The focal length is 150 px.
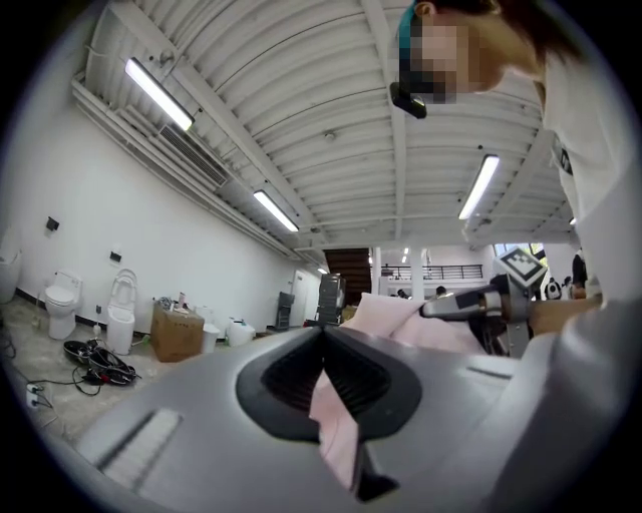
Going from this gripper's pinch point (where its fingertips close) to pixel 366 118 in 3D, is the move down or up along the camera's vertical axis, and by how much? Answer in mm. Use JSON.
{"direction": "up", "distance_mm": 1456}

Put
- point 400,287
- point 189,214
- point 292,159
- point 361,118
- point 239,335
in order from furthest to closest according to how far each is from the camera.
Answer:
point 400,287, point 239,335, point 189,214, point 292,159, point 361,118

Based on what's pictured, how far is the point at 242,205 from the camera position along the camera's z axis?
2.890m

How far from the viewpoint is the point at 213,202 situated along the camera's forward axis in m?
2.179

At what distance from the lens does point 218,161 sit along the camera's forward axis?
5.251ft

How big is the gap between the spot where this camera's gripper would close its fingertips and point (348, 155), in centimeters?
206.7

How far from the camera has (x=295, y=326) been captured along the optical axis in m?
5.000

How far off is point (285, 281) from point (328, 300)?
182.2 centimetres

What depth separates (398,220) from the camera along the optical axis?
100.29 inches

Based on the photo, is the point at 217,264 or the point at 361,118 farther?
the point at 217,264

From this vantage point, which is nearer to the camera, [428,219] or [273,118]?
[273,118]

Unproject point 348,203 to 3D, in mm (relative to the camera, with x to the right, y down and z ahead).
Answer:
(419, -899, 2573)

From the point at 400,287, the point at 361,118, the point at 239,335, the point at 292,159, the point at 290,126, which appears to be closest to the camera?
the point at 361,118

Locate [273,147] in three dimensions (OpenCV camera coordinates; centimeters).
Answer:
(-66.6, -138.5, 165.3)

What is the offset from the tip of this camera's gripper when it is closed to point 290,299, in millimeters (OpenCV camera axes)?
(-1106, 1372, 4513)

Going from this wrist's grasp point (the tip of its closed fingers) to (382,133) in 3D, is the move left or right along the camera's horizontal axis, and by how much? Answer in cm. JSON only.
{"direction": "right", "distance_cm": 62.8}

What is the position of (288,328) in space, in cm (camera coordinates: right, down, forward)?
(-113.5, 230.0, 434.4)

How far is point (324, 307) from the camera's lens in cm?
347.4

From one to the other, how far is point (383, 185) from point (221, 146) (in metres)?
2.424

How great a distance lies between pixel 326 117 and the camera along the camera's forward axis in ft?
4.121

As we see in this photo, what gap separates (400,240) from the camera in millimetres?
3139

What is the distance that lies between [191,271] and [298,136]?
8.973ft

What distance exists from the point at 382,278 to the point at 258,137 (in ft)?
14.541

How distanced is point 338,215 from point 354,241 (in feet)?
2.679

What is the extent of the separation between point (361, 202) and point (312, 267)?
366.3 cm

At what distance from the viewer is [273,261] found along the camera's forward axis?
424.6 centimetres

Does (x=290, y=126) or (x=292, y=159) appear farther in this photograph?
(x=292, y=159)
